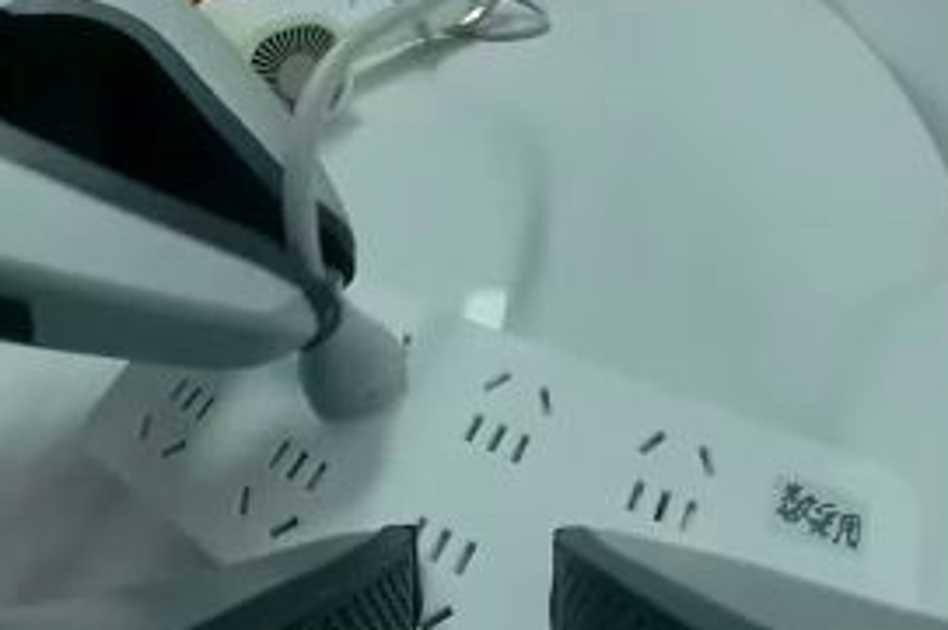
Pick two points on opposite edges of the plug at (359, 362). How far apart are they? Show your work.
Real size ≈ 2.9 cm
Opposite edges: (319, 410), (389, 327)
Apparent size = √((389 - 319)² + (410 - 327)²) = 109 px
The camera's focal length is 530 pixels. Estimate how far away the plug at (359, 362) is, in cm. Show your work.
Distance = focal length · real size / apparent size = 530 · 2.9 / 109 = 14.1 cm
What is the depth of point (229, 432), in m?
0.138
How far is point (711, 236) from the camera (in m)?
0.217
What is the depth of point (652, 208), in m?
0.231
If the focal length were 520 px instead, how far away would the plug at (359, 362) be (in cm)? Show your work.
Distance = focal length · real size / apparent size = 520 · 2.9 / 109 = 13.8 cm
